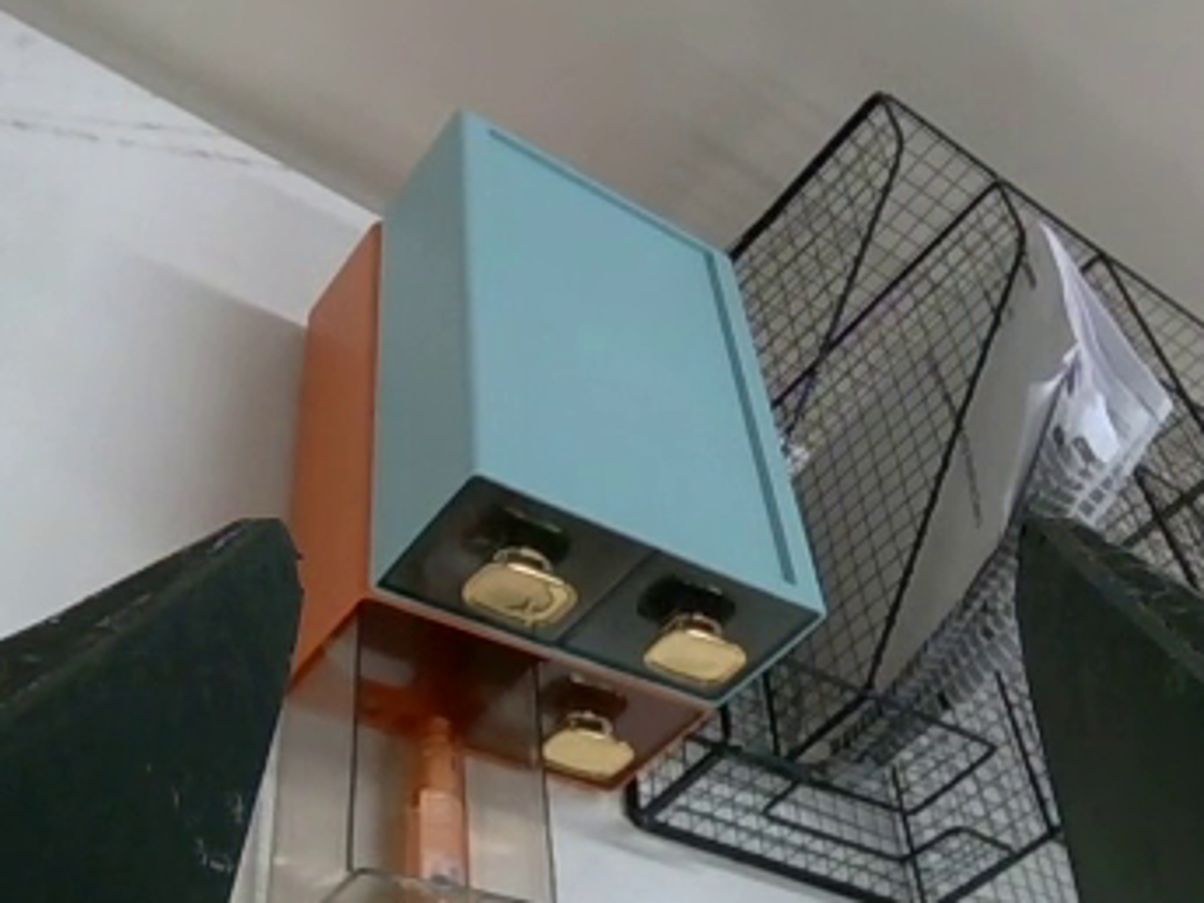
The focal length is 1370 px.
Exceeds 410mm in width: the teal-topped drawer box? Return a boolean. False
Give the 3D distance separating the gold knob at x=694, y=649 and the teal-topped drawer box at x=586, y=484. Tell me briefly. They're about 79mm apart.
